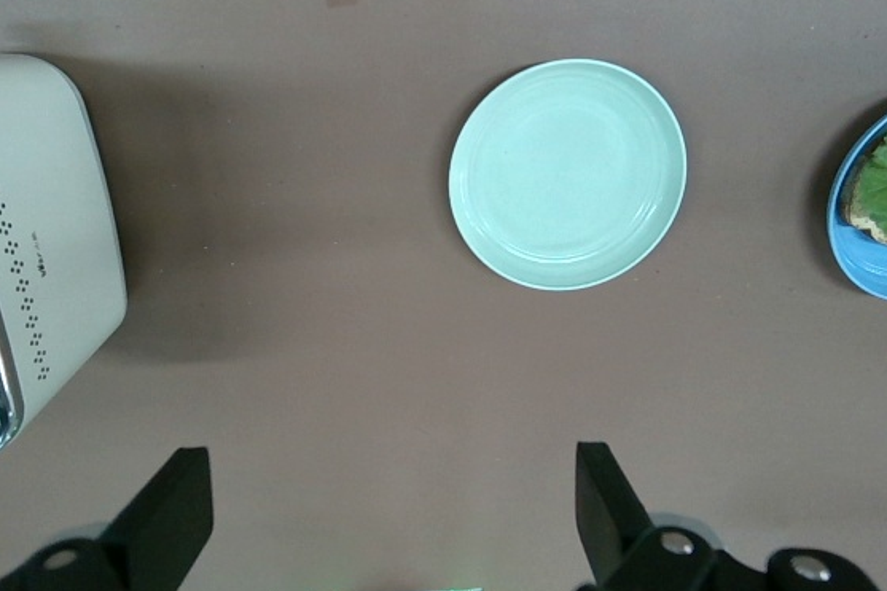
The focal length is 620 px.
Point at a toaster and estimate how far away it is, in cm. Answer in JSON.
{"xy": [23, 274], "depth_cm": 39.6}
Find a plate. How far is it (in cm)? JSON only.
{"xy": [567, 166], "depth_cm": 52.6}
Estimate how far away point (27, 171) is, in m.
0.408
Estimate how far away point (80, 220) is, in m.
0.464
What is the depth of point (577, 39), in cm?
49.8
